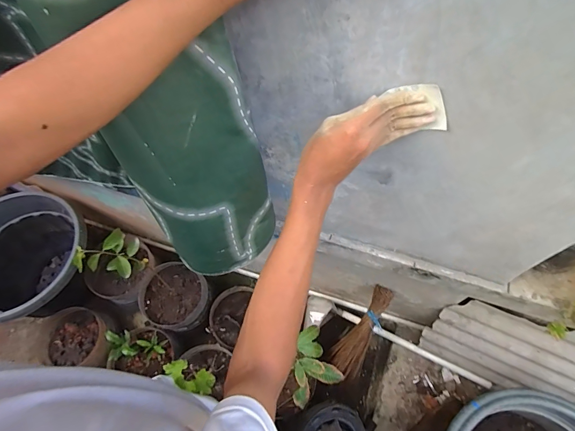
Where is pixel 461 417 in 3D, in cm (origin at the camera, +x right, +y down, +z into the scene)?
(47.0, 54.5, 91.4)

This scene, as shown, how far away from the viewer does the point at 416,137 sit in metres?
0.454

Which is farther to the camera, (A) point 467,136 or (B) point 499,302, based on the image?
(B) point 499,302

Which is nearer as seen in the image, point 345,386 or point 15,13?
point 15,13

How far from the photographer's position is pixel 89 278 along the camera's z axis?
1358mm

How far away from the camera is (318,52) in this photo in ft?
1.314

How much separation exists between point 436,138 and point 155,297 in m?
1.246

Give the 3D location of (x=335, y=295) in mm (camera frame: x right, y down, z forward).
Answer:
(196, 322, 1391)

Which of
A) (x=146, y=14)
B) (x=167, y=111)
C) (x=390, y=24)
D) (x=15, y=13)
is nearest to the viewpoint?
(x=146, y=14)

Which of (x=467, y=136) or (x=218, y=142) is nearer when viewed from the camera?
(x=467, y=136)

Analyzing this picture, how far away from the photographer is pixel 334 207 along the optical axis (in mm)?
699

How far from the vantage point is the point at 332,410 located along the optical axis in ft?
3.314

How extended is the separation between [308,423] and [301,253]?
0.785 meters

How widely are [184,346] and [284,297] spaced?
40.69 inches

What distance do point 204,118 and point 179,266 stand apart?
1.072 meters

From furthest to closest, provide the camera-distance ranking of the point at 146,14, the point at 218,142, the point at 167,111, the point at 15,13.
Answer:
the point at 15,13, the point at 218,142, the point at 167,111, the point at 146,14

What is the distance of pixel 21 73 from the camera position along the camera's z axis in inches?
11.71

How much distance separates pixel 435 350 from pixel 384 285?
400 millimetres

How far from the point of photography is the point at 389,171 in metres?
0.549

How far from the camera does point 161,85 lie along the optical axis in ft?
1.317

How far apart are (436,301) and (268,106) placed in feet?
2.807

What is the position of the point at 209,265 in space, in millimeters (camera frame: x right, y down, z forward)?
(-146, 94, 662)

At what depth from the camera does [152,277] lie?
4.587 ft
